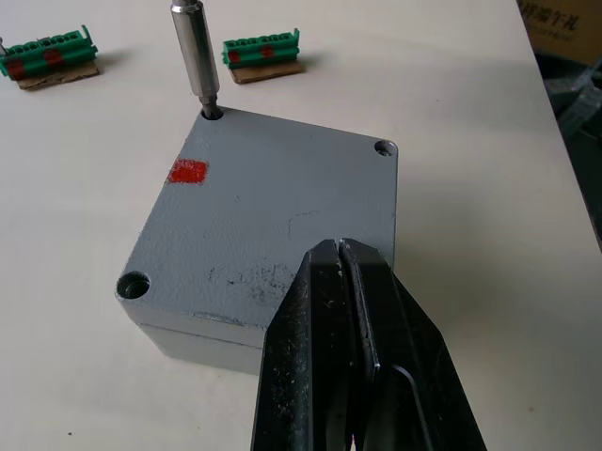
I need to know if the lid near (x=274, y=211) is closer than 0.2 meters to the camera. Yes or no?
yes
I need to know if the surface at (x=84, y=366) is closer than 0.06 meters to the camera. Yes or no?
no
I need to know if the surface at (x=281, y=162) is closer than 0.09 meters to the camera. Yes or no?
no
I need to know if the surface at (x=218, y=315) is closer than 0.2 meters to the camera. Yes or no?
yes
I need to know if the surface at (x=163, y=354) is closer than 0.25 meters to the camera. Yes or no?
yes
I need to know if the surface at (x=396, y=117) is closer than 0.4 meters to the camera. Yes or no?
yes
